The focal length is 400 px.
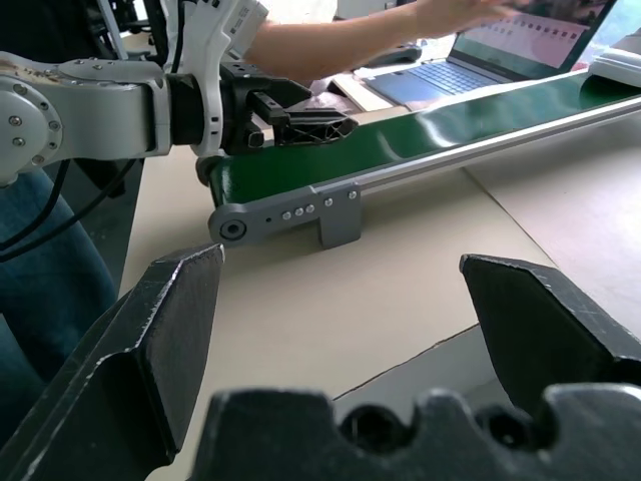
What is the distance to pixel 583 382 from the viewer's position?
0.205 feet

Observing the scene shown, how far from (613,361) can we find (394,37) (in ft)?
1.56

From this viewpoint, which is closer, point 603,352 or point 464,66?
point 603,352

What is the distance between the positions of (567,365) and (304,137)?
239 millimetres

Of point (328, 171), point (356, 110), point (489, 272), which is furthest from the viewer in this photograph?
point (356, 110)

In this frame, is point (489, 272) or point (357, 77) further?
point (357, 77)

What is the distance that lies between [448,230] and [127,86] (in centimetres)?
27.0

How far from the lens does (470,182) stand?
0.40m

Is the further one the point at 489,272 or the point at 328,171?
the point at 328,171

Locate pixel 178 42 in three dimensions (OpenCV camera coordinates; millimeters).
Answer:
(-91, -130, 258)

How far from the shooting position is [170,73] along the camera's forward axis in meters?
0.26

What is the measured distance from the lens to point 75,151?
23.6 centimetres

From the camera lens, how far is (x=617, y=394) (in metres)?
0.05

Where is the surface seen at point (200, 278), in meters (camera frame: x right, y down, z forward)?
(-0.025, 0.008, 0.086)

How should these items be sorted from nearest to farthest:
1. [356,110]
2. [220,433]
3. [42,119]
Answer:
1. [220,433]
2. [42,119]
3. [356,110]

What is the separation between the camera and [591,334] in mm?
61

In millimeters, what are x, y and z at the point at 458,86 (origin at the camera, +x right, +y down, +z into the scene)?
(235, -255, 656)

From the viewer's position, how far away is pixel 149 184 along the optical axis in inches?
18.05

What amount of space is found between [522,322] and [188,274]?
0.218 feet

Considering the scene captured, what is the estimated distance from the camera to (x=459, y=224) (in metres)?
0.36

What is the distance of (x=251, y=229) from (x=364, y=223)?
0.11m

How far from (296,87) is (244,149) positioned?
2.39 inches

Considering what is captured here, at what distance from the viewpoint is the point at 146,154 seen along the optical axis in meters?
0.26
